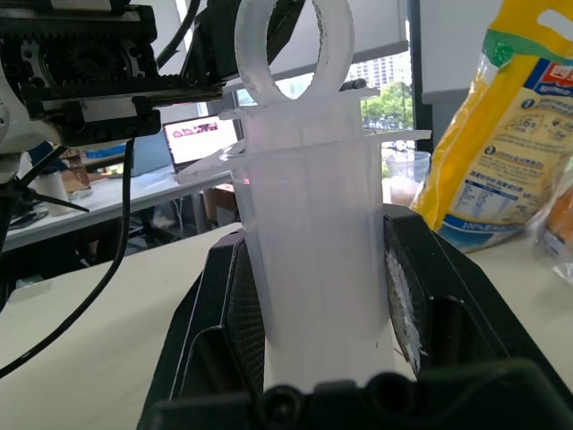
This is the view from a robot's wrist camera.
what is distance of the point at [89, 68] to the camera
Use mm. Digits only. Answer: 143
what is distance of the point at [183, 331] to the camera
Use mm. Digits only. Answer: 63
what is distance of the point at [89, 49] to the camera
Use mm. Digits only. Answer: 142
what is distance of the point at [330, 23] to the camera
Use mm. Digits only. Answer: 73
